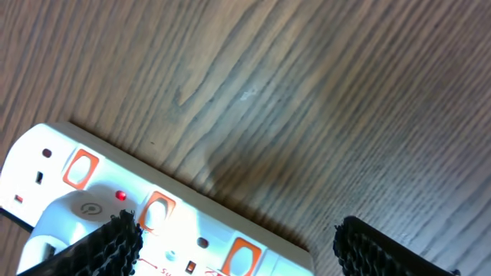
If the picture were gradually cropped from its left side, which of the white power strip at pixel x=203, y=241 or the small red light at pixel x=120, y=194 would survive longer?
the white power strip
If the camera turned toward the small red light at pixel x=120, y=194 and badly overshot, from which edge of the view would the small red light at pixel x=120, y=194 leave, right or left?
right
